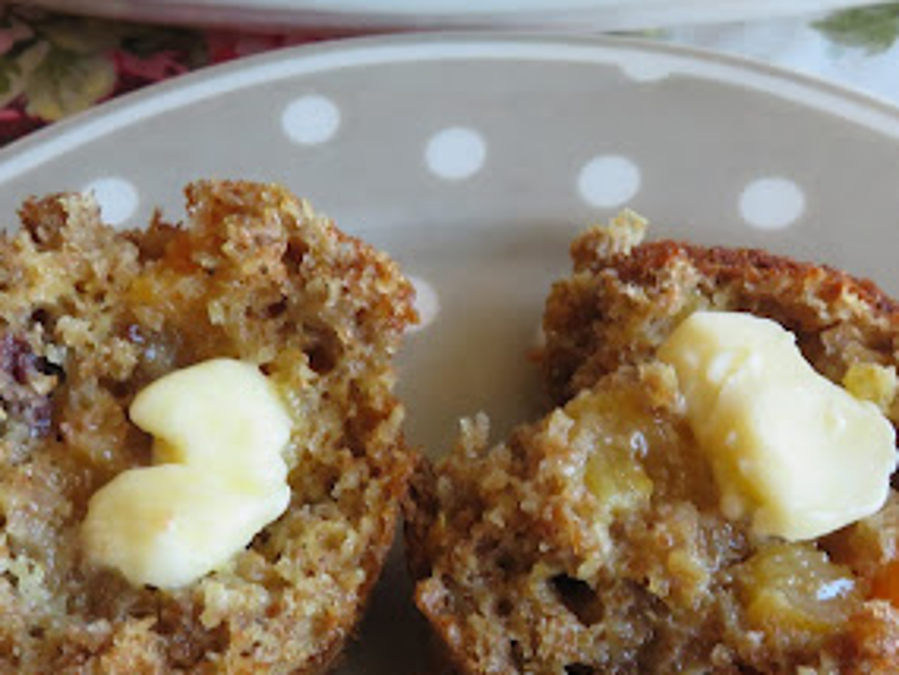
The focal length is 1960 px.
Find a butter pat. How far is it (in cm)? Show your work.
Location: (777, 427)
Edges: (682, 323), (859, 518)
Span in the image = √((859 − 682)² + (518 − 323)²) = 263 px
Actual span ≈ 2.5 cm
Distance = focal length × actual span / span in the image = 1960 × 2.5 / 263 = 18.6 cm
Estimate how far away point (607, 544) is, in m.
0.19
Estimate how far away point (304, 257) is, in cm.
19.9
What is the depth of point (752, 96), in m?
0.23
